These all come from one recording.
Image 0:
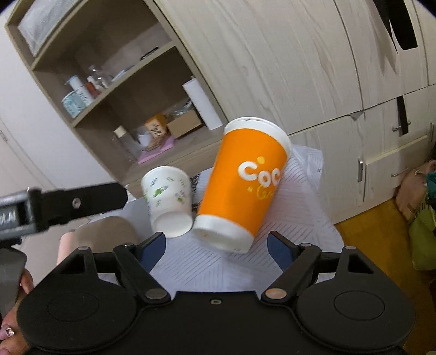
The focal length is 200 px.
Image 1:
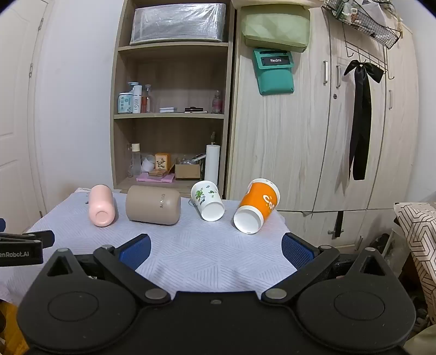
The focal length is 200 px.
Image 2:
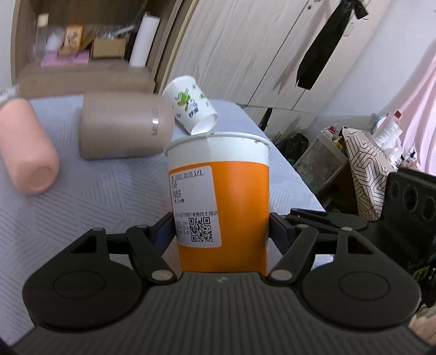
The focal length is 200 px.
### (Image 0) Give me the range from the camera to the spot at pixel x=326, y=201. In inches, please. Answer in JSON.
{"estimate_in": 27.3}

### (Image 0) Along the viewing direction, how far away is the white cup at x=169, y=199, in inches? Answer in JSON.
{"estimate_in": 9.5}

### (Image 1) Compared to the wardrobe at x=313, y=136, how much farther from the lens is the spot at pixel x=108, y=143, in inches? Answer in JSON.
{"estimate_in": 15.0}

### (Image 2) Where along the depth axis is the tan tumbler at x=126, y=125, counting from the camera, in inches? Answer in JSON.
{"estimate_in": 7.2}

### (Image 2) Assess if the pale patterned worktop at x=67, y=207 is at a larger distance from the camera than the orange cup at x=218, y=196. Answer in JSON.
{"estimate": true}

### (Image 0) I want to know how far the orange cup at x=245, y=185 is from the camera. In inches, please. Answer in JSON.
{"estimate_in": 7.3}

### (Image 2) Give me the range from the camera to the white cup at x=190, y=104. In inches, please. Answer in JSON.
{"estimate_in": 11.2}

